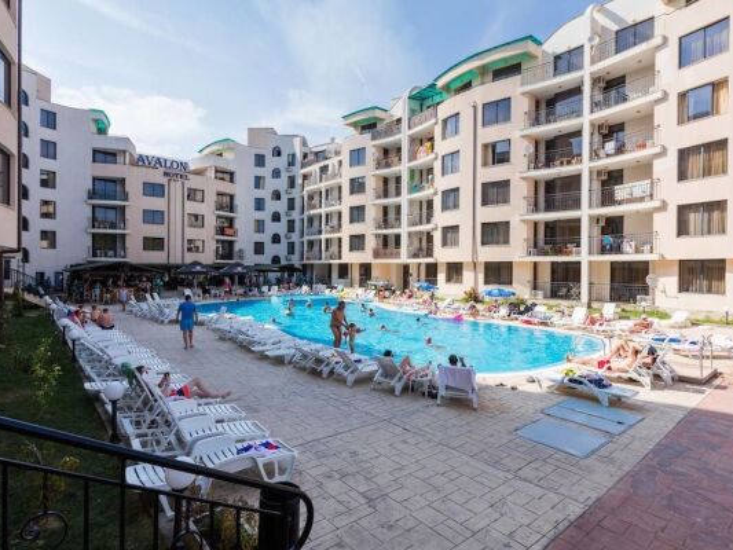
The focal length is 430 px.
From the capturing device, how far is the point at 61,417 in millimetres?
7345

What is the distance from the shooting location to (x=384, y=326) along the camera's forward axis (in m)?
22.2

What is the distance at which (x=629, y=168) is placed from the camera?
1054 inches

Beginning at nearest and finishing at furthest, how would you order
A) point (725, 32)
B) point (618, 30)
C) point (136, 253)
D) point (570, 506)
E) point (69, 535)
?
1. point (69, 535)
2. point (570, 506)
3. point (725, 32)
4. point (618, 30)
5. point (136, 253)

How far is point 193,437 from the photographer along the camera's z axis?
5.57 metres

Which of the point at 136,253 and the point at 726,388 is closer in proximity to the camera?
the point at 726,388

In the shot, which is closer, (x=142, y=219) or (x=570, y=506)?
(x=570, y=506)

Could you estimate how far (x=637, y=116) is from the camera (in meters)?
26.4

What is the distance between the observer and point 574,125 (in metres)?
28.1

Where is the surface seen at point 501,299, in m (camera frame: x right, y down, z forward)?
(8.72, 1.56, 28.42)

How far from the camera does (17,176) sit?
1364 cm

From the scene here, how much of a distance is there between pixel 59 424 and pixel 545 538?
7.46 metres

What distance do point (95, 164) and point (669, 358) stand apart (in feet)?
147

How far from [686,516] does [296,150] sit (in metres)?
55.8

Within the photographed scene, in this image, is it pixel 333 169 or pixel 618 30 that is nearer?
pixel 618 30

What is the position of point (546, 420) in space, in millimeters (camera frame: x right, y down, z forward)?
(3360, 2716, 8226)

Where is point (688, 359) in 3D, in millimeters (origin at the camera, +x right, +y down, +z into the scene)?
(9697, 2552, 13472)

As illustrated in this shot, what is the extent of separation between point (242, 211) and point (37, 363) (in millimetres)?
44547

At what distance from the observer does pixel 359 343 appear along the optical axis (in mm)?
19132

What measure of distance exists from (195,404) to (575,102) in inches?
1201

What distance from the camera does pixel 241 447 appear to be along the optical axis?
5.61 meters

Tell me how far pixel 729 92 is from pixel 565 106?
9.30 metres

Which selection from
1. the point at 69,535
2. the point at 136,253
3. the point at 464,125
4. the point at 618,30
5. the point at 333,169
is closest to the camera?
the point at 69,535
